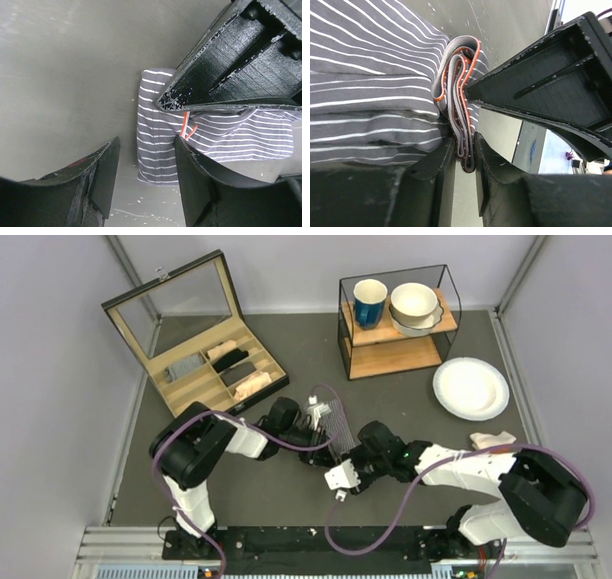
Right now, the grey white-striped cloth underwear at <371, 71> is 3.3 inches from the gripper tips.
